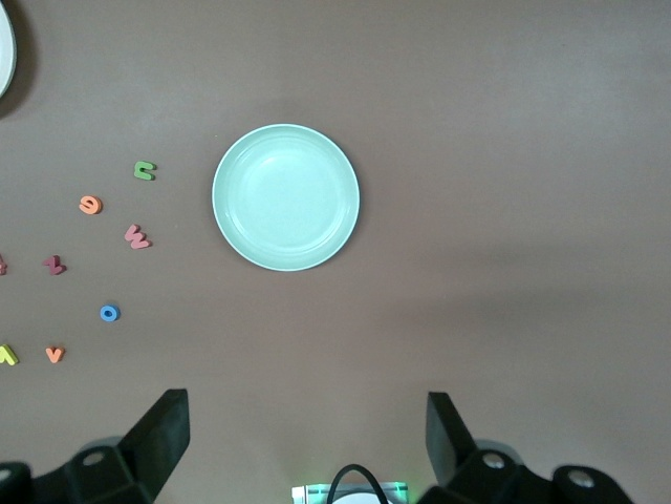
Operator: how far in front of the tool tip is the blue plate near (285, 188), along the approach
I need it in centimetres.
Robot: 41.7 centimeters.
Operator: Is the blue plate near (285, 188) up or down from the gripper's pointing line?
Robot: Up.
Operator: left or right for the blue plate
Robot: Left.
